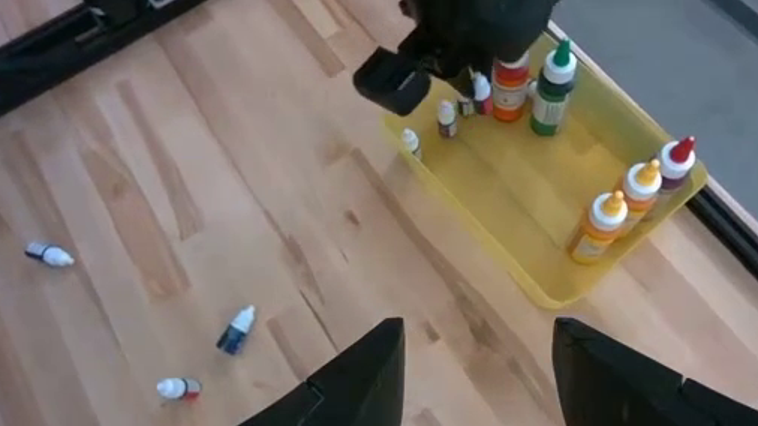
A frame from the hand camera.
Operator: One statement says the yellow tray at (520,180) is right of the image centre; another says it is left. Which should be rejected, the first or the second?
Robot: The second.
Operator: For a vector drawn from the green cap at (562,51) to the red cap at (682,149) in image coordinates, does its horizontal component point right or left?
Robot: Right.
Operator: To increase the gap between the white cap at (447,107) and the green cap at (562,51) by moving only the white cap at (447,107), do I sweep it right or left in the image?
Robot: Left.
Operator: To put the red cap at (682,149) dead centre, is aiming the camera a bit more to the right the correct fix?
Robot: Yes.
